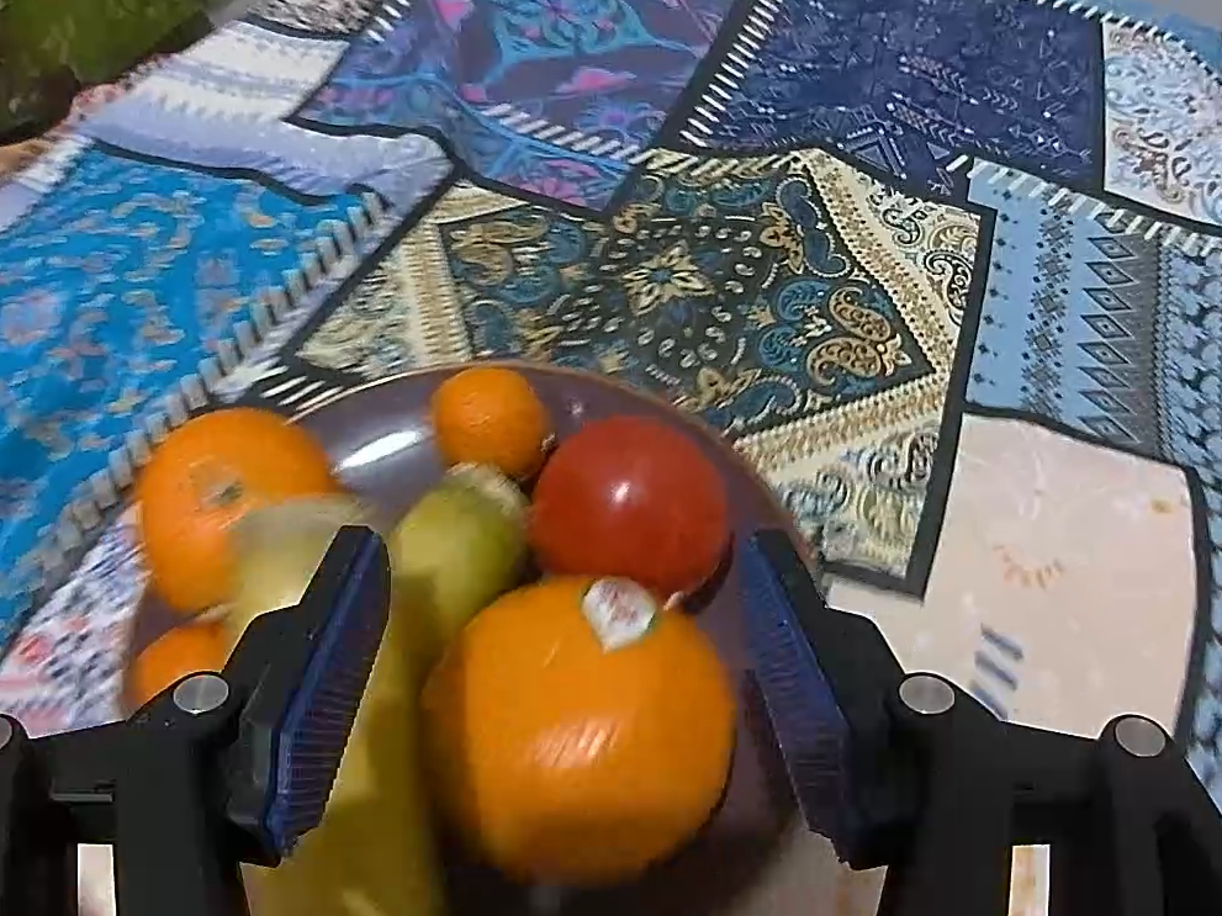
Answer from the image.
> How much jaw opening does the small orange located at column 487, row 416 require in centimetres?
3.4 centimeters.
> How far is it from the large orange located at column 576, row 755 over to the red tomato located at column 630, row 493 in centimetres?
6.5 centimeters.
